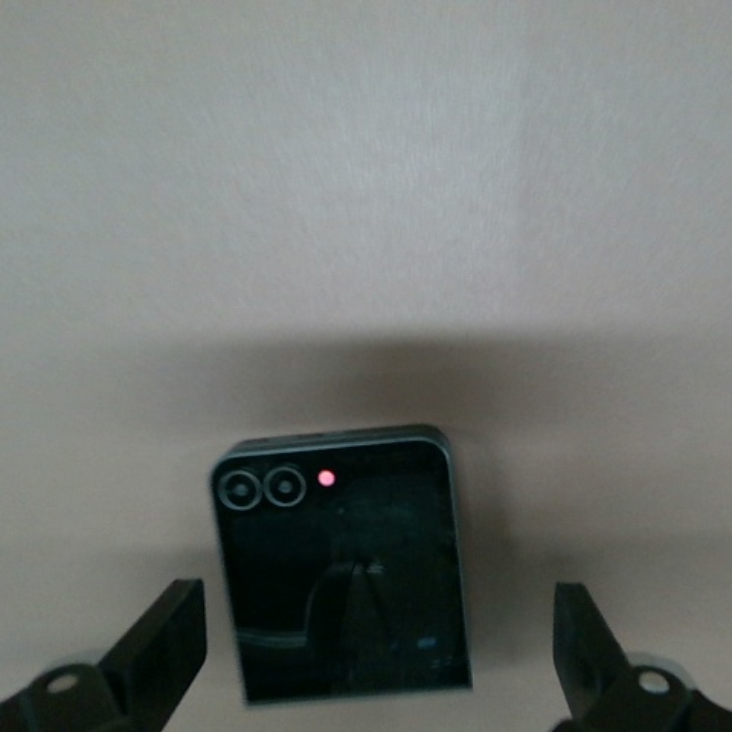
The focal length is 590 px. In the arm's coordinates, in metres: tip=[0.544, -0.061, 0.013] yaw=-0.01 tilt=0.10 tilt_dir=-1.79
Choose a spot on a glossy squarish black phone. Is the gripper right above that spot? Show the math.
Glossy squarish black phone: pixel (340, 566)
Spot straight below the gripper: (382, 586)
Gap right in the image ≈ -0.012 m
Gap up in the image ≈ 0.007 m
Image right, in the arm's axes = (cos(yaw), sin(yaw)) = (cos(-0.01), sin(-0.01)) = (1.000, -0.010)
Image up, in the arm's axes = (-sin(yaw), cos(yaw)) = (0.010, 1.000)
Move = gap right × image right + gap up × image up = -0.012 × (1.000, -0.010) + 0.007 × (0.010, 1.000) = (-0.012, 0.007) m
New position = tip + move = (0.544, -0.061) + (-0.012, 0.007) = (0.532, -0.054) m
Length of the move = √((-0.012)² + 0.007²) = 0.014 m
Lined up (within 0.02 m)? 0.014 < 0.02, so yes
